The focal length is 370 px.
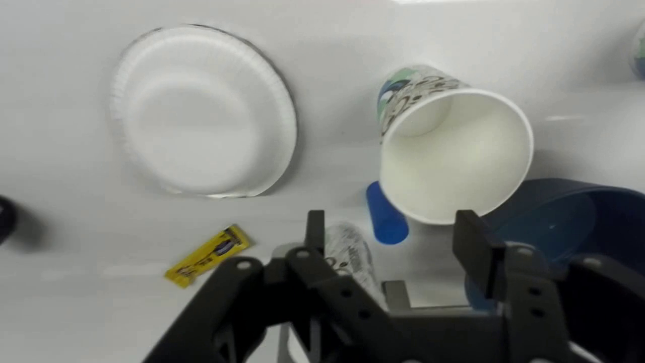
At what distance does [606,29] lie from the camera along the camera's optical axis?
0.285 metres

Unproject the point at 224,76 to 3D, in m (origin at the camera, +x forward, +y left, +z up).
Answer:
(0.268, 0.073, 0.078)

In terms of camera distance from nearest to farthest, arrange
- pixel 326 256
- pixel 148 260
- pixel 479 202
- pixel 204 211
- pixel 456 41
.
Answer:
pixel 479 202 → pixel 456 41 → pixel 326 256 → pixel 204 211 → pixel 148 260

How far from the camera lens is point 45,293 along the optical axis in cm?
44.1

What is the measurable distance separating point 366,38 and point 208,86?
12.6 centimetres

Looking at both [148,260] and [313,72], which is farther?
[148,260]

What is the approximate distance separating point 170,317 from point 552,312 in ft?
1.542

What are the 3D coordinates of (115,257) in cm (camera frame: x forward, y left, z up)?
(41.1, 23.3, -8.1)

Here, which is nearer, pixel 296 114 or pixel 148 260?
pixel 296 114

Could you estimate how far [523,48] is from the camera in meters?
0.292

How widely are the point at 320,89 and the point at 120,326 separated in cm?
40.1

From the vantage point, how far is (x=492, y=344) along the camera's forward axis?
0.086 meters

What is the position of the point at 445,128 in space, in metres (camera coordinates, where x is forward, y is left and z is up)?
(0.303, -0.098, 0.046)

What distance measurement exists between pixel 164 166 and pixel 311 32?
0.156 meters

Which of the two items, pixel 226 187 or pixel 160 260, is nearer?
pixel 226 187

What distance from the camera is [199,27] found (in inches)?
11.09

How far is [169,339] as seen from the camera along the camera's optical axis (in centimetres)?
8.6

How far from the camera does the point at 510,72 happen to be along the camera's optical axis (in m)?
0.302

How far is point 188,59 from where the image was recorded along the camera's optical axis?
0.267 meters

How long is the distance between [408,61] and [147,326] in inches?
17.42

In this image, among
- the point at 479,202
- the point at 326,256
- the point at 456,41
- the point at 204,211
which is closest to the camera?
the point at 479,202

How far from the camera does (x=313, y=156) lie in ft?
1.123

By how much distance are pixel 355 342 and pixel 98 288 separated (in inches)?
18.07
